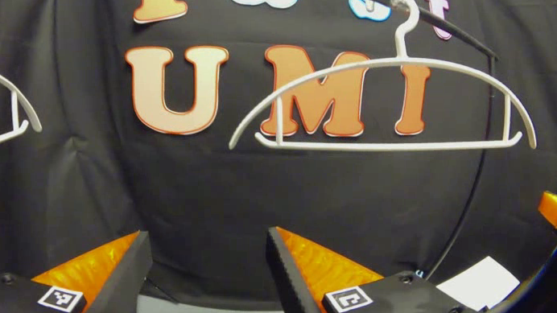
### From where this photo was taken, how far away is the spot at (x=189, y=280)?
Around 0.946 m.

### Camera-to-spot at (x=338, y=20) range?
Maybe 0.712 m.

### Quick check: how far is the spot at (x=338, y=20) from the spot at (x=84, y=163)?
Around 1.020 m.

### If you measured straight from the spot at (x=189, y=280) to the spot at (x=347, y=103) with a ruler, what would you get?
It comes to 0.992 m.

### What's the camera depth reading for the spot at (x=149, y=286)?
Somewhere near 0.943 m.

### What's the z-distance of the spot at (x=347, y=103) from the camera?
0.793 m, roughly.

